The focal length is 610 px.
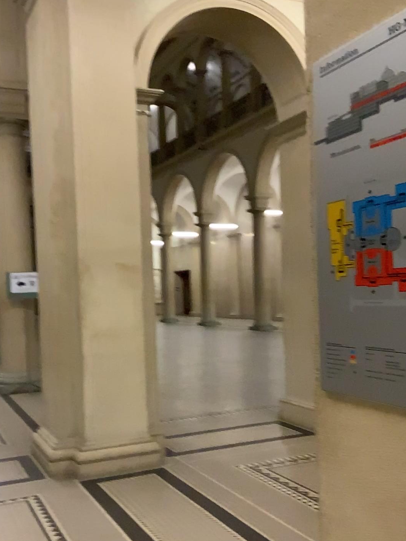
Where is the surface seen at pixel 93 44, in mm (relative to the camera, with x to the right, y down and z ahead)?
(-884, -1820, 4991)

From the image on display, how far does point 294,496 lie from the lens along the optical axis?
418 centimetres

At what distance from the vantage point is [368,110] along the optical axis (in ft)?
4.96

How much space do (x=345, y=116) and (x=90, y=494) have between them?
358 cm

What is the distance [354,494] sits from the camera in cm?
159

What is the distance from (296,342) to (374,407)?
0.33 m

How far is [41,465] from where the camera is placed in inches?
187

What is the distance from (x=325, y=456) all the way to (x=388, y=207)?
686 millimetres

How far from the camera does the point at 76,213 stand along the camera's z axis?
4.87 m

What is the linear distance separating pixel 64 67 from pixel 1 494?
3318 millimetres

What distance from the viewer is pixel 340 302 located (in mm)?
1619

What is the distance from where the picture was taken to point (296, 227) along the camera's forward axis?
69.8 inches

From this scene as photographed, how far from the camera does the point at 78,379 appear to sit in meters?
4.81

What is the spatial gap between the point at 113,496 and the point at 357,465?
3076 millimetres

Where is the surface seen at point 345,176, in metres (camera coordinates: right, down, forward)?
(0.37, -0.24, 1.60)

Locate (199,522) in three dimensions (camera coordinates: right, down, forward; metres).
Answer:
(-0.02, 1.58, 3.75)

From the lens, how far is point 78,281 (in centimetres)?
484
